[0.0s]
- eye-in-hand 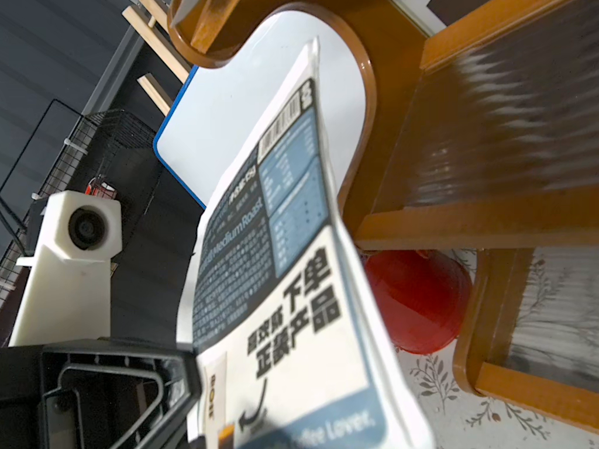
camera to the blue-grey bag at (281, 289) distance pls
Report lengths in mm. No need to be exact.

Maybe 95 mm.

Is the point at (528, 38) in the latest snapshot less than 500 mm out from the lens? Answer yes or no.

yes

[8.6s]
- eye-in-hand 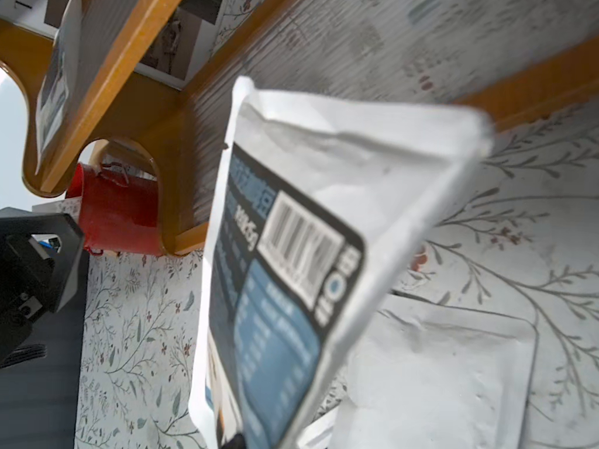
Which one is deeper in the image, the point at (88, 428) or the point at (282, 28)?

the point at (88, 428)

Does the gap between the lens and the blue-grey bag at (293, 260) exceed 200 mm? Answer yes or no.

no

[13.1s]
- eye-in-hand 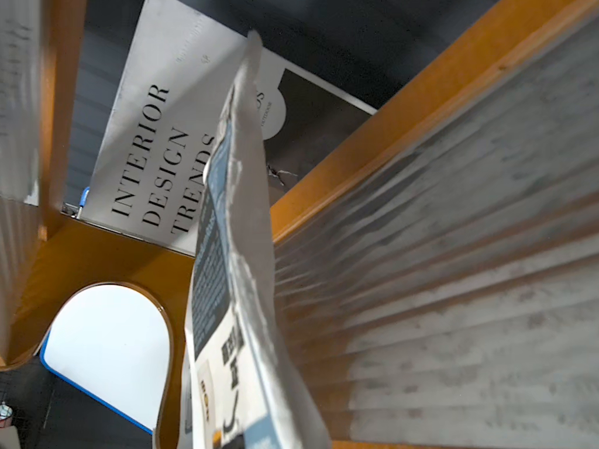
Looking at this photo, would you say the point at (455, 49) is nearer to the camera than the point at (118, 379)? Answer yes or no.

yes

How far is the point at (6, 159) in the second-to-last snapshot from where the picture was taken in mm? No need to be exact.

The depth is 485 mm.

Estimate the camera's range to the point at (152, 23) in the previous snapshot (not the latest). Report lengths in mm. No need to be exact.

Its depth is about 172 mm.

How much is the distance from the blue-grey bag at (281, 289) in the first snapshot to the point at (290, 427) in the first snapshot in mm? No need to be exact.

31 mm or so.

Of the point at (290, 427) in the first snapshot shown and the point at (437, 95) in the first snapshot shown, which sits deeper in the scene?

The point at (437, 95) in the first snapshot shown is further.

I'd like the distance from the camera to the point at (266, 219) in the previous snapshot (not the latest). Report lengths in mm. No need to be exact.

83 mm from the camera.

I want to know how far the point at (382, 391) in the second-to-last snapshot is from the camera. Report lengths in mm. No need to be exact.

The camera is 229 mm from the point at (382, 391) in the second-to-last snapshot.

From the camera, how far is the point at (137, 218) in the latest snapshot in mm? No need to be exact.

Estimated at 307 mm.

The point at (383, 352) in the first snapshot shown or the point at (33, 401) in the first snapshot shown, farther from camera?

The point at (33, 401) in the first snapshot shown.

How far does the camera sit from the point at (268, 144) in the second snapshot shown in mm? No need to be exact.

91 mm from the camera.

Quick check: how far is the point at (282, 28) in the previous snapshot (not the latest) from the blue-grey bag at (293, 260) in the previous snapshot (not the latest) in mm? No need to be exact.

Estimated: 337 mm.

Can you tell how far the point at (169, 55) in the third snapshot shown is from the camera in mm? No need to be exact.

289 mm or so.

